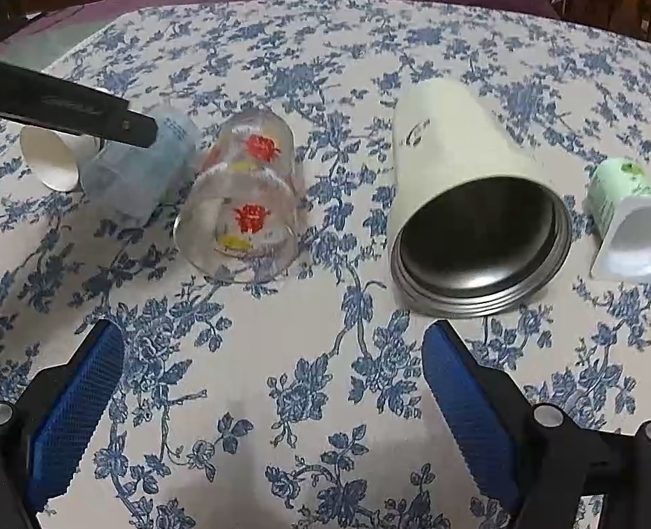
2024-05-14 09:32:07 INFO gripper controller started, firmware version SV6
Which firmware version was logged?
The logged firmware version is SV6.
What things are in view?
A clear cup with red flowers, a cream metal container, a white paper cup, a pale blue translucent item, a green and white container, a floral tablecloth and a gripper with blue pads.
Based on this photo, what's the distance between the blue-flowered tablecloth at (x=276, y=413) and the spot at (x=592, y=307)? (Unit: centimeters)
18.8 centimetres
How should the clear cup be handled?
Grip it gently around its sides so it doesn't crack or slip.
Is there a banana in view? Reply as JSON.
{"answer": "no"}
